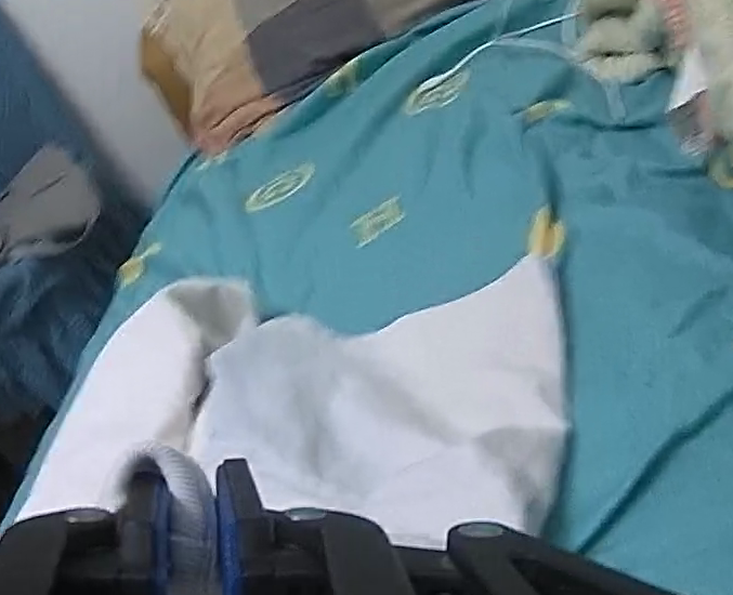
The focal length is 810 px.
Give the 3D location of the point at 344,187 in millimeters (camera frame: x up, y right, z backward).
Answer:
(101, -19, -737)

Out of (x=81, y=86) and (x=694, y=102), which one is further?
(x=81, y=86)

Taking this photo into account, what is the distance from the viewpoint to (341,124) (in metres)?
0.862

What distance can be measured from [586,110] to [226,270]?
1.139ft

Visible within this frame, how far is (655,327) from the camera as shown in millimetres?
406

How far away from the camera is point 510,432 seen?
0.349 m

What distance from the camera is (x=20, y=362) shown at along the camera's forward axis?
1149 millimetres

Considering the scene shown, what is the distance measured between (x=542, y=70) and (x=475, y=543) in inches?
26.85

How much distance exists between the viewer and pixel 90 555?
92 millimetres

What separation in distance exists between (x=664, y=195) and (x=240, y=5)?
0.726 meters

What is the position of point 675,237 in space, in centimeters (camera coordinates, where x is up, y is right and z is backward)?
(3.5, 18.7, -45.8)

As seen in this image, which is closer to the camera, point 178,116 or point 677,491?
point 677,491

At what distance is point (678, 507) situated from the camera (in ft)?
1.017

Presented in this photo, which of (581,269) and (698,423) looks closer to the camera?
(698,423)

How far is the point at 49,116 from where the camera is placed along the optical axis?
4.395 feet

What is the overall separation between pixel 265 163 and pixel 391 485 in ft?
2.012

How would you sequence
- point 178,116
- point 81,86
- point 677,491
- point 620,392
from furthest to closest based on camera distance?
point 81,86
point 178,116
point 620,392
point 677,491

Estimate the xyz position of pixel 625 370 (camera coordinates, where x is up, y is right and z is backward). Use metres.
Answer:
(-0.036, 0.132, -0.391)

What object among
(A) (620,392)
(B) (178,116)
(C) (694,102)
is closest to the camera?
(A) (620,392)

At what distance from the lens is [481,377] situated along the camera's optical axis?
0.395 metres

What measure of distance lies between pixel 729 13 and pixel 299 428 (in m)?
0.288

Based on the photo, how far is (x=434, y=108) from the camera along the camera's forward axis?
77.3 centimetres

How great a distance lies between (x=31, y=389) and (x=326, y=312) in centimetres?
78.7
